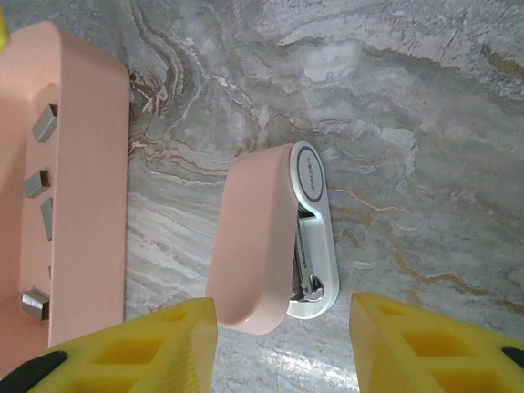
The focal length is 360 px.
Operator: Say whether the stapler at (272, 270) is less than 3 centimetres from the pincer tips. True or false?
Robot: true
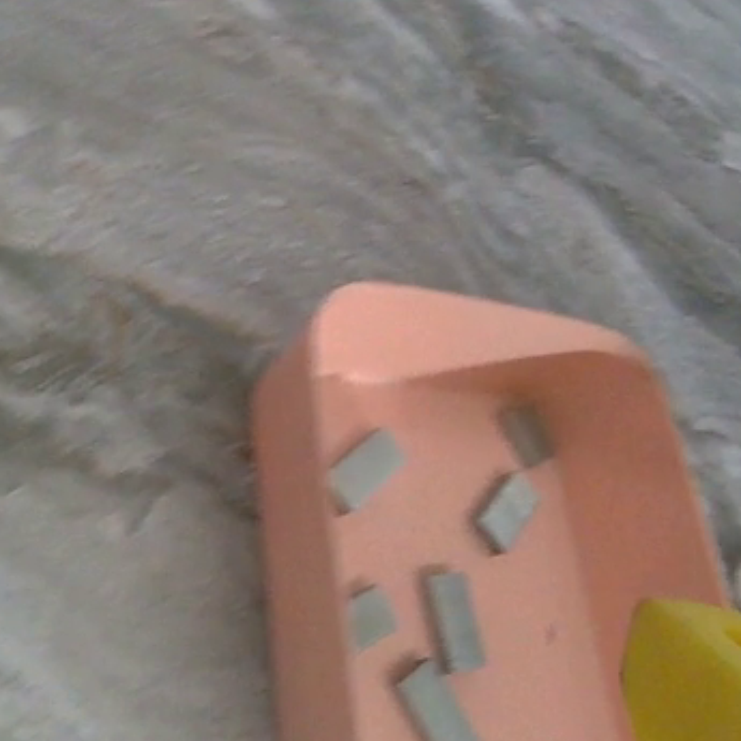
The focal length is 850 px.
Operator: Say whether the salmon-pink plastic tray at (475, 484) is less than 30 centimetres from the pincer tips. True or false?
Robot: true
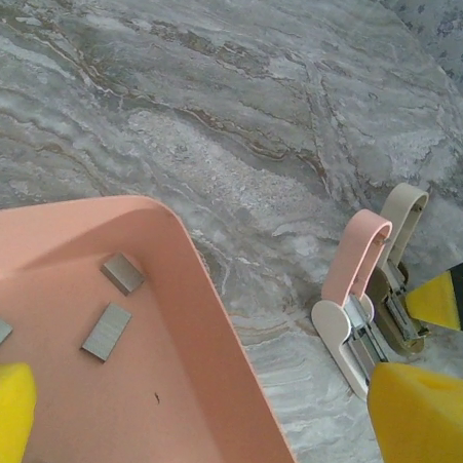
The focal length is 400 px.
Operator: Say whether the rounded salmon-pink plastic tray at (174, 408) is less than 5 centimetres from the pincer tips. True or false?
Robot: false
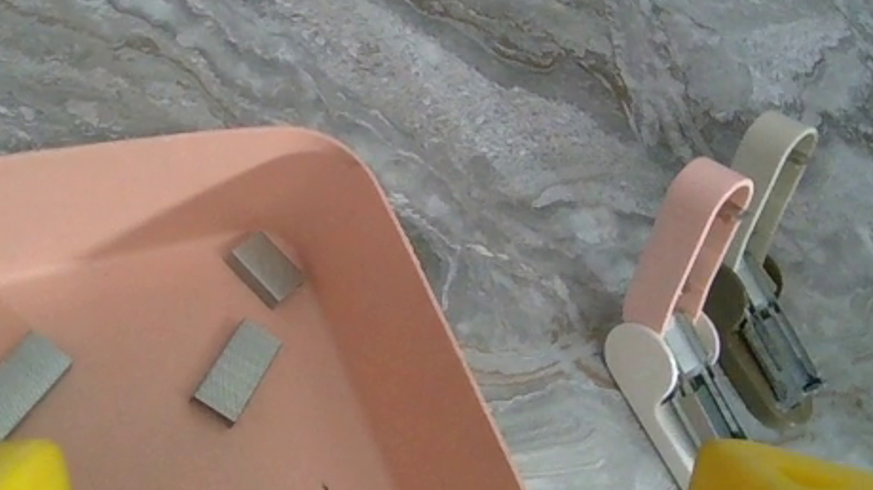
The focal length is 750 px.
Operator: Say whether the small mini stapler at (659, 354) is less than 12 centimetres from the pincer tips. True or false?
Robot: false
